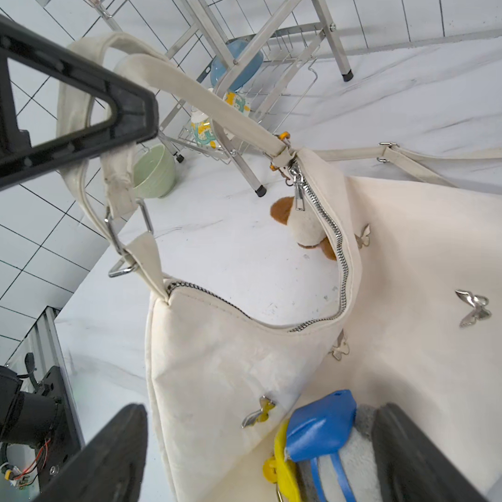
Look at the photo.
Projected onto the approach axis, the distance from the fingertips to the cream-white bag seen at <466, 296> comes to 13.6 centimetres.
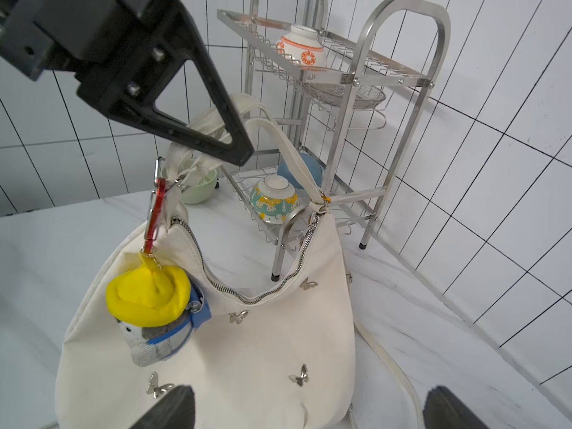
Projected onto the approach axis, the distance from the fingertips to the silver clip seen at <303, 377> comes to 18.9 centimetres.
